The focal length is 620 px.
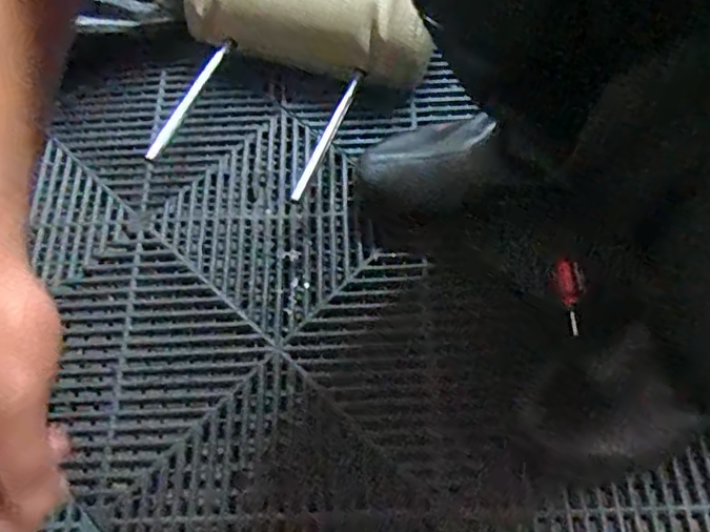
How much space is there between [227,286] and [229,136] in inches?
6.91

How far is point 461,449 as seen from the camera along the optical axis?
1.718 feet

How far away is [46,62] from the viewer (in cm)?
28.7

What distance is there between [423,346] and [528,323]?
95 mm

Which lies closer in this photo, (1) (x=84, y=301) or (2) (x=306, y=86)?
(1) (x=84, y=301)

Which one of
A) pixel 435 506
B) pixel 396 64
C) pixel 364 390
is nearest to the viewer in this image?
pixel 435 506

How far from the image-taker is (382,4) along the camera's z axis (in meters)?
0.61

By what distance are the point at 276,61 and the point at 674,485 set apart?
54.2 cm

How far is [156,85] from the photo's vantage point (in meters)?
0.69

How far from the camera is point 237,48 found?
66.3 cm

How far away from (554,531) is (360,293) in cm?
25.3

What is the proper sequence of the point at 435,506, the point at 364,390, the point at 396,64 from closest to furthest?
the point at 435,506 < the point at 364,390 < the point at 396,64

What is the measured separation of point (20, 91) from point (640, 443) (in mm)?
479

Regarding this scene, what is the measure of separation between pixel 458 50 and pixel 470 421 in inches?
11.93

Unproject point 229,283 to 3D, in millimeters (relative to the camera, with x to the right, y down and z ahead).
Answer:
(-120, 17, 593)

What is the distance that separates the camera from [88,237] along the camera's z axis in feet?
2.00

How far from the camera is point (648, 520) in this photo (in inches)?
19.23

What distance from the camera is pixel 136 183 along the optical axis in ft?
2.13

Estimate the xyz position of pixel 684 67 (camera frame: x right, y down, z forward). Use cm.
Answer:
(24.2, -14.6, 46.4)

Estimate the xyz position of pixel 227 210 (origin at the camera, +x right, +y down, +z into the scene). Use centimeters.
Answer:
(-12.8, -5.6, 62.6)

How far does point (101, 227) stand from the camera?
2.020 feet

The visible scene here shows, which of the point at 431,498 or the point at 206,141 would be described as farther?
the point at 206,141

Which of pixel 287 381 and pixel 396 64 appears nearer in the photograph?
pixel 287 381
